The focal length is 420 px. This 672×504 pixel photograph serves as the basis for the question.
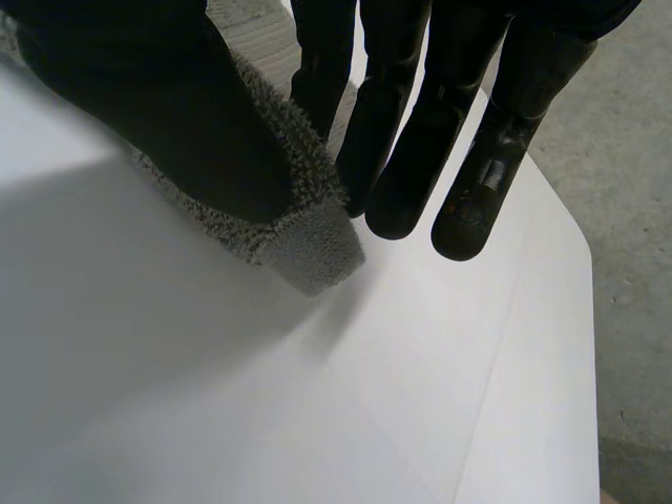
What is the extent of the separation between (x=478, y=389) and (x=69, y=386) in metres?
0.19

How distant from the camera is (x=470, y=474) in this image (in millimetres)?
192

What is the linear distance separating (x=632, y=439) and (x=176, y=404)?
869 mm

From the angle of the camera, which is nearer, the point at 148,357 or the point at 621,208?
the point at 148,357

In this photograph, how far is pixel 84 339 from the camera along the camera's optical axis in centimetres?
10.8

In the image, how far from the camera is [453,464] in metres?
0.19

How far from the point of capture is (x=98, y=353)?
109mm

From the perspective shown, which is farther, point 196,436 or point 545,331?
point 545,331

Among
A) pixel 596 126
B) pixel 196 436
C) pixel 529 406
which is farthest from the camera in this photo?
pixel 596 126

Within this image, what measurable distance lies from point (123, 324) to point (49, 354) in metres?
0.02

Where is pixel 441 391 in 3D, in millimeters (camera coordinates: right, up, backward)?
(54, -70, -202)

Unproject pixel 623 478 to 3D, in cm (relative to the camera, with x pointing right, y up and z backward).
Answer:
(53.4, -42.2, -75.3)

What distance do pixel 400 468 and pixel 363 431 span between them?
23 millimetres

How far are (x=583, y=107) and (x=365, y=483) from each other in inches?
22.70

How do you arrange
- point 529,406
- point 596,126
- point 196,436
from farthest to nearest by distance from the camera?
point 596,126 → point 529,406 → point 196,436

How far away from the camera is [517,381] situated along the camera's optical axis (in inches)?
10.18

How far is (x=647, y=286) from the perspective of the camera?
0.60 metres

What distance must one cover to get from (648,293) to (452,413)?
22.46 inches

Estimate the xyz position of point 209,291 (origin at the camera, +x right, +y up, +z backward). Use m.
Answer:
(-0.041, -0.014, -0.139)

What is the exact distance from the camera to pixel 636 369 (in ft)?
2.15

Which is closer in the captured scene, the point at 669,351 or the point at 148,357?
the point at 148,357

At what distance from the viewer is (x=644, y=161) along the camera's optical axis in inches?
21.17

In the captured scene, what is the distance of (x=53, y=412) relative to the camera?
98 mm
